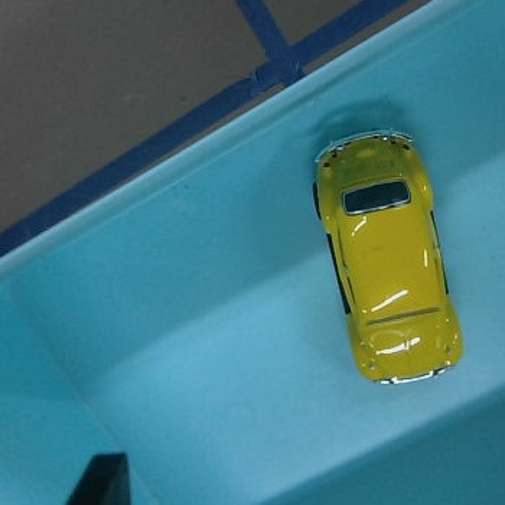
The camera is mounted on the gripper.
what correction lines the end effector up with the glossy yellow beetle car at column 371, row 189? horizontal and vertical
a. 0.023m left; 0.059m up
b. 0.023m right; 0.059m up
c. 0.023m left; 0.059m down
d. 0.023m right; 0.059m down

b

In the wrist cam view, is the blue tape grid at column 284, row 64 up or down from where the gripper points, and by how much?
a. 0.110m up
b. 0.110m down

a

What's the remaining forward stroke to the glossy yellow beetle car?
a. 0.106m
b. 0.054m

a

